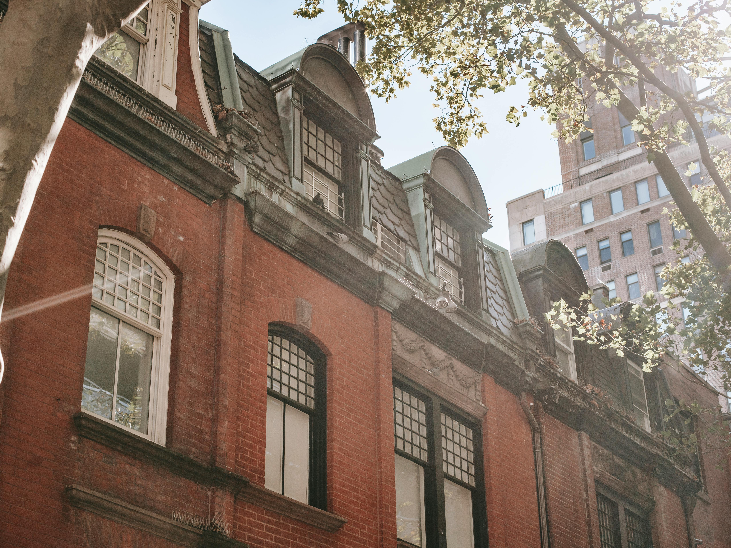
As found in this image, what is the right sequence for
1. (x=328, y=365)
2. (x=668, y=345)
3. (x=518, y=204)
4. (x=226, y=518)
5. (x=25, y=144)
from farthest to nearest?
1. (x=518, y=204)
2. (x=668, y=345)
3. (x=328, y=365)
4. (x=226, y=518)
5. (x=25, y=144)

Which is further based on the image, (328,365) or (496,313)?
(496,313)

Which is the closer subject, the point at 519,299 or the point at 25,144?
the point at 25,144

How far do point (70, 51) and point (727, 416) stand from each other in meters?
26.9

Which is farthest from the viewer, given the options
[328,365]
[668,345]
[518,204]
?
[518,204]

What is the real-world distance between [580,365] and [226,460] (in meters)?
12.5

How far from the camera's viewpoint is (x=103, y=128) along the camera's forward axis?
1171 cm

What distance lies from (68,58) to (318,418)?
332 inches

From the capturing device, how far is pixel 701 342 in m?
18.7

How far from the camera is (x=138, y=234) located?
11723 mm

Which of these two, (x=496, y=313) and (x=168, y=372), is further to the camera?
(x=496, y=313)

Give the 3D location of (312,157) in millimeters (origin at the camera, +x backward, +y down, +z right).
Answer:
(-16062, -1907, -865)

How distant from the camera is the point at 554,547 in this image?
17.9 m

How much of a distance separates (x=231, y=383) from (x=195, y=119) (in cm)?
375

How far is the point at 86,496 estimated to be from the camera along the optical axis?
9.56m

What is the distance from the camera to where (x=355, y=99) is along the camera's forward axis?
688 inches

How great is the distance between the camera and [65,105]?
630 cm

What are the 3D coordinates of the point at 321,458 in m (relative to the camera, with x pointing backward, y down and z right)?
(-13.59, 2.56, -0.62)

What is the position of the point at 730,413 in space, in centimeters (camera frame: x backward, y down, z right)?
(-2896, 414, 1086)

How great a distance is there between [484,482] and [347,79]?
293 inches

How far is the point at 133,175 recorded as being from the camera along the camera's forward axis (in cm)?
1196

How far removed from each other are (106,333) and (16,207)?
5417 millimetres

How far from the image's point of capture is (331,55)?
1706 centimetres
